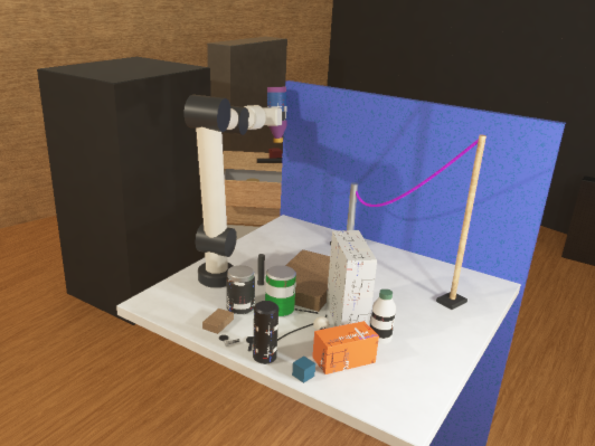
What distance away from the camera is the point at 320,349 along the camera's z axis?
4.031ft

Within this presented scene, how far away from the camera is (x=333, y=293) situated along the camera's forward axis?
140.0cm

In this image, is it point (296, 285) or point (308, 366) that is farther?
point (296, 285)

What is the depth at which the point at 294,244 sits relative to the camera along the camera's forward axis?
180.5cm

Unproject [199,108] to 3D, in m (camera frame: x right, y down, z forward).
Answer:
(-0.225, -0.262, 1.317)

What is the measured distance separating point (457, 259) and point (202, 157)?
688 mm

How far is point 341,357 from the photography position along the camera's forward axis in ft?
4.005

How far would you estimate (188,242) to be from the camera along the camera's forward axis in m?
2.854

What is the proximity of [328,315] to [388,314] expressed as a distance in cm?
18.4

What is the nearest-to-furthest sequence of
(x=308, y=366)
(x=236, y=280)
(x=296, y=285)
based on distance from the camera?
(x=308, y=366), (x=236, y=280), (x=296, y=285)

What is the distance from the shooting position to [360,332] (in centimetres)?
125.0

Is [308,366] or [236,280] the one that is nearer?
[308,366]

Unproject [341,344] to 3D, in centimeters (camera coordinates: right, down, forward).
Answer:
(9.2, 25.6, 120.7)

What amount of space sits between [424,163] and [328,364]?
729 mm

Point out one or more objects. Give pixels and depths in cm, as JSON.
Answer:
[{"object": "can", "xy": [265, 332], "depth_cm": 120.6}, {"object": "bottle", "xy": [277, 103], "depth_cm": 178.0}, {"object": "box", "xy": [345, 347], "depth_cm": 121.3}]

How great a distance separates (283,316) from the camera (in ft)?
4.659

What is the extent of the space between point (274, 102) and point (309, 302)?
0.669 metres

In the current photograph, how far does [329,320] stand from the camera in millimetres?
1418
